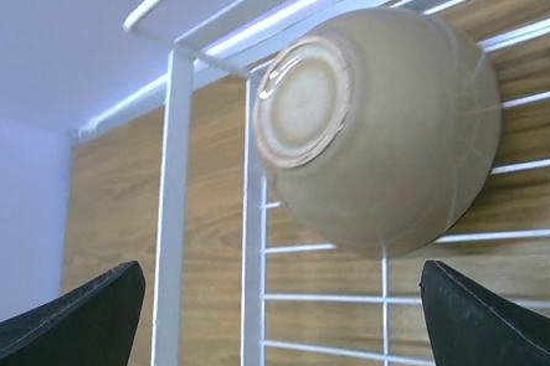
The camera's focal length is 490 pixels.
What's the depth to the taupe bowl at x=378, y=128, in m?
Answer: Somewhere near 0.178 meters.
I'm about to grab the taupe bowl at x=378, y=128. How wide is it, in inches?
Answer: It's about 3.9 inches across.
